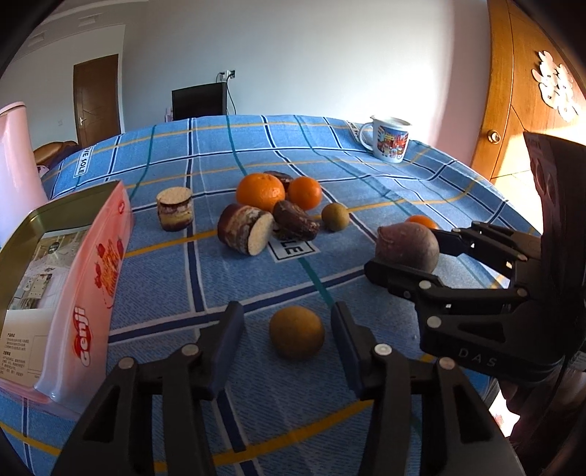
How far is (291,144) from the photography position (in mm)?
410

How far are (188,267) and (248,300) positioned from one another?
2.05 inches

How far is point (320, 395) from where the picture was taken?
0.294 ft

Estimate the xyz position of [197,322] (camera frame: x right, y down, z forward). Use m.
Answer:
(-0.051, 0.041, 0.116)

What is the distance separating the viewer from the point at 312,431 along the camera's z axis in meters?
0.075

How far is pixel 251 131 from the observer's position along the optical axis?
0.396m

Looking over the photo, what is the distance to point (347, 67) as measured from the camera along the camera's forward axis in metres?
0.902

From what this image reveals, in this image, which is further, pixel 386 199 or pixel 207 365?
pixel 386 199

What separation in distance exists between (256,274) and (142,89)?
3571 millimetres

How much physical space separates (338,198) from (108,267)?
23.8 centimetres

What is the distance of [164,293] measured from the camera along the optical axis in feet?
0.420

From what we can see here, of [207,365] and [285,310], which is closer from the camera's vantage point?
[207,365]

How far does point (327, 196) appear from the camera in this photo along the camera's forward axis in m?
0.253

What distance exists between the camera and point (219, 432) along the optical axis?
71mm

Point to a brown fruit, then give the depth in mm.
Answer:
(297,331), 100 mm

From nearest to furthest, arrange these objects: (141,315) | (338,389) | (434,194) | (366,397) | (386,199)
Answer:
(366,397), (338,389), (141,315), (386,199), (434,194)

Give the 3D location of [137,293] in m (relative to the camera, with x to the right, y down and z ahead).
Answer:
(-0.101, 0.029, 0.125)

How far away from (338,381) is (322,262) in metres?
0.089
